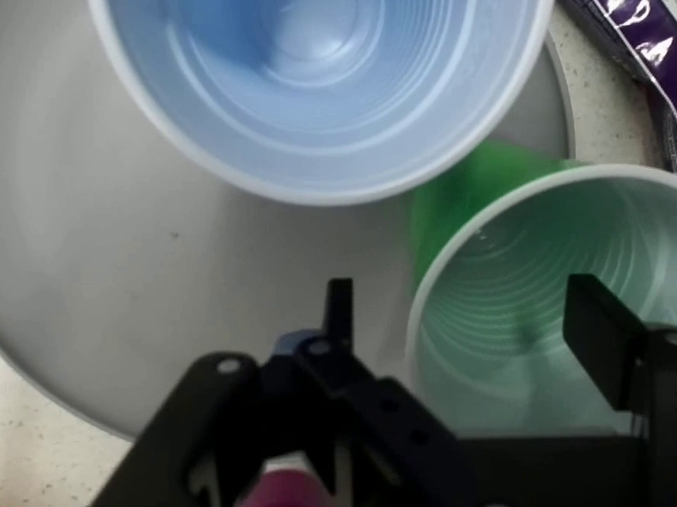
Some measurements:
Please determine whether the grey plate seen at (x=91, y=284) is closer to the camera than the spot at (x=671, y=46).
no

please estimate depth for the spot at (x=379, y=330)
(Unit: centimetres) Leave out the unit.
27.5

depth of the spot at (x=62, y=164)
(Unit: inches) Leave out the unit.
9.2

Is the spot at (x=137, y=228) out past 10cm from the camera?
yes

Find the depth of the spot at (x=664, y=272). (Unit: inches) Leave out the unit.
7.1

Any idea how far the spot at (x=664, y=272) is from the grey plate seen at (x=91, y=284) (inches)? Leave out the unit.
9.0

